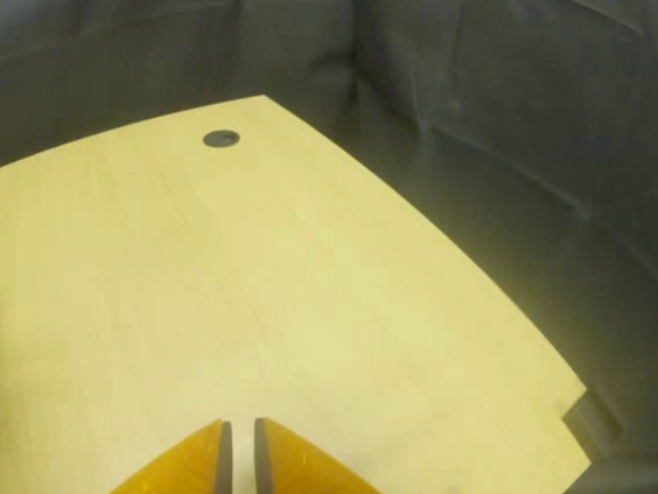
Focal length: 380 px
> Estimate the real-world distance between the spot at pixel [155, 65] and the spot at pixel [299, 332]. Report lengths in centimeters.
61.6 centimeters
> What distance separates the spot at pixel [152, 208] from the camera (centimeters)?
39.7 centimeters
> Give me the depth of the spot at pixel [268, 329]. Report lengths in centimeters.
29.8 centimeters
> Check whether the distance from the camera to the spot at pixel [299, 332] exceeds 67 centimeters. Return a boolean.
false
